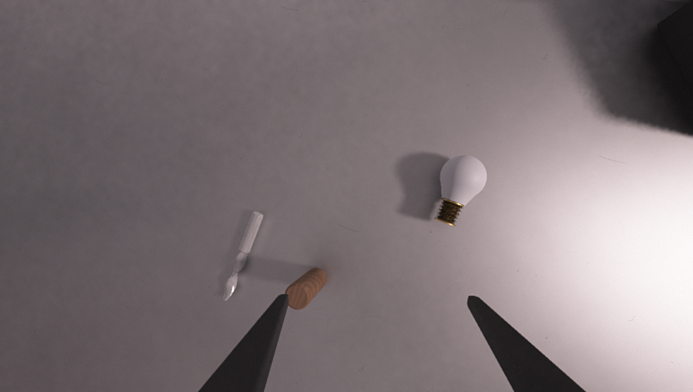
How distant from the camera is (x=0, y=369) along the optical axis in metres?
0.301

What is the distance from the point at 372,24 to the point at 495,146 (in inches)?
5.66

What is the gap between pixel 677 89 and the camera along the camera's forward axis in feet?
0.680

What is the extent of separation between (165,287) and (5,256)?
0.629 feet

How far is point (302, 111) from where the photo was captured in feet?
0.832

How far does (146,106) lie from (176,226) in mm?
121

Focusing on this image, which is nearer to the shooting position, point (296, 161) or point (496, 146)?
point (496, 146)

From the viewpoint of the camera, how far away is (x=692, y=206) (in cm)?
20.4

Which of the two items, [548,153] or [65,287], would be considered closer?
[548,153]

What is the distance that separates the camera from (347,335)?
24.1 centimetres

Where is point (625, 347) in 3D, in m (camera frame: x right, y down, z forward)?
(0.200, 0.109, 0.208)

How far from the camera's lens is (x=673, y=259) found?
0.205 metres

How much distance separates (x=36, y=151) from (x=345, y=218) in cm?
33.3

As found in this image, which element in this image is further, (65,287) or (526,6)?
(65,287)

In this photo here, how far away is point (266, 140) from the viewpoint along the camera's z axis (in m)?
0.259

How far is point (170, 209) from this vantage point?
0.896 feet

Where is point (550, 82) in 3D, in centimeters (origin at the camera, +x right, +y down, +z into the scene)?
(15.6, -8.6, 22.1)
